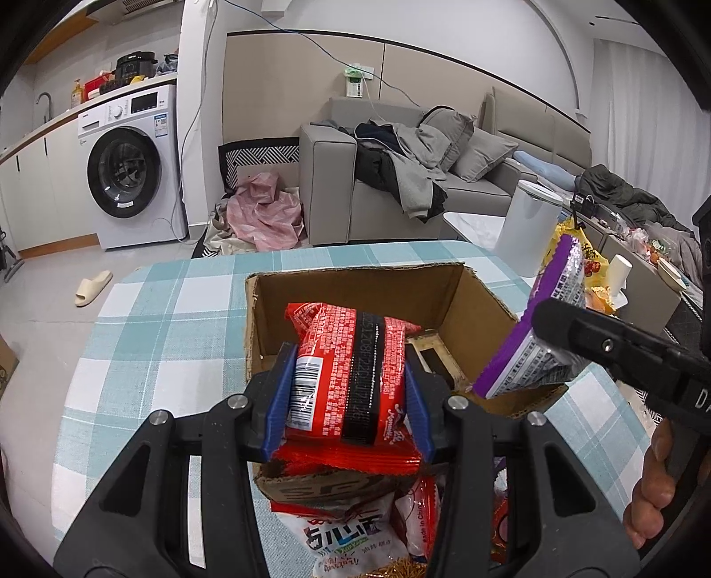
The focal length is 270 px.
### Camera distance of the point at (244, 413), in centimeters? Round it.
I'd estimate 7 centimeters.

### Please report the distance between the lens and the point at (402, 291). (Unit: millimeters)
That's 289 millimeters.

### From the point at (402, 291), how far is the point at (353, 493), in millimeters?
It comes to 205 millimeters.

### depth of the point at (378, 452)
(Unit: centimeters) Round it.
The point at (378, 452) sits about 9 centimeters away.

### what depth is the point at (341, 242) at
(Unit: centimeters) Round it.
143 centimeters from the camera.

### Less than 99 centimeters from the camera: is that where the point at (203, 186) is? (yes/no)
no

